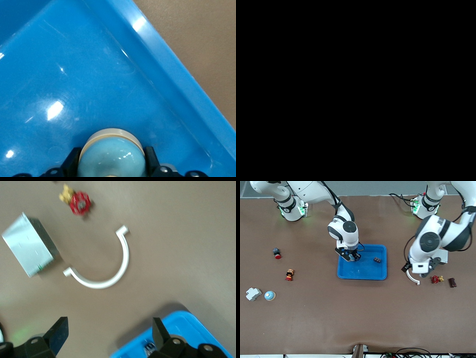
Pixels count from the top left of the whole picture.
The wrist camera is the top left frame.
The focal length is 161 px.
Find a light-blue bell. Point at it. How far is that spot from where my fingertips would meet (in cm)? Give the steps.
Where the fingertips would meet: at (112, 153), depth ≈ 16.4 cm
Light-blue bell: at (112, 160), depth ≈ 11.6 cm
Forward = object depth - fingertip depth = 11.6 - 16.4 = -4.8 cm
Right of the fingertips ≈ 0.3 cm
Down from the fingertips ≈ -1.2 cm
Total distance = sqrt(forward^2 + right^2 + down^2) = sqrt((-4.8)^2 + 0.3^2 + (-1.2)^2) = 5.0 cm
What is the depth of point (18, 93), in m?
0.15
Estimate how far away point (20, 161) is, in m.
0.16
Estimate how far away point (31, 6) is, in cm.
13.5
